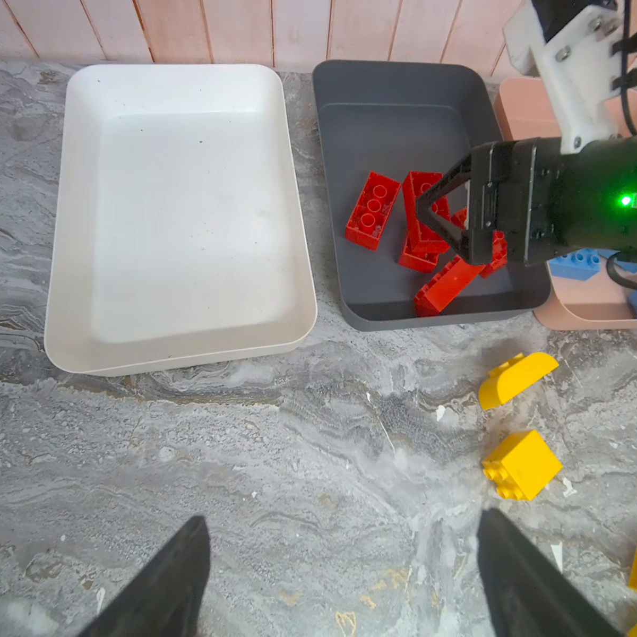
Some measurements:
For the dark grey tray at column 405, row 115 to end up at the pink tray at column 586, row 303, does it shift right or left?
Answer: Right
Using the wrist camera's axes, express the position of the pink tray at column 586, row 303 relative to the white tray at column 182, row 273 as left/right, up/down and forward/back distances. A rough figure will do.
Answer: Right by 15 inches, down by 1 inch and forward by 2 inches
For the gripper to move toward the dark grey tray at column 405, row 115, is the correct image-space direction up or down?
Answer: Up
